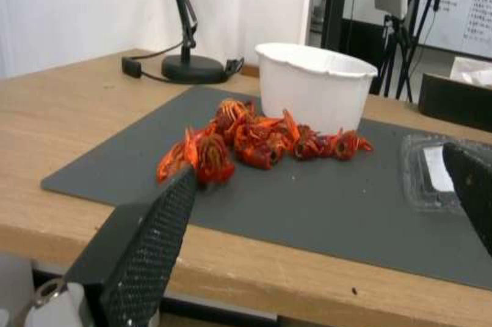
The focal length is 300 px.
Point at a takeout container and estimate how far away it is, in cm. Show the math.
Location: (322, 85)
Opposite edges: (259, 72), (364, 103)
Size in pixels = √((364 − 259)² + (103 − 72)²) = 109 px
Actual size ≈ 18.1 cm
Depth = focal length × actual size ÷ size in pixels = 300 × 18.1 ÷ 109 = 49.8 cm
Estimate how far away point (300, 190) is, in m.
0.356
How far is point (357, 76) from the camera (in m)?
0.467
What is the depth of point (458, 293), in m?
0.256
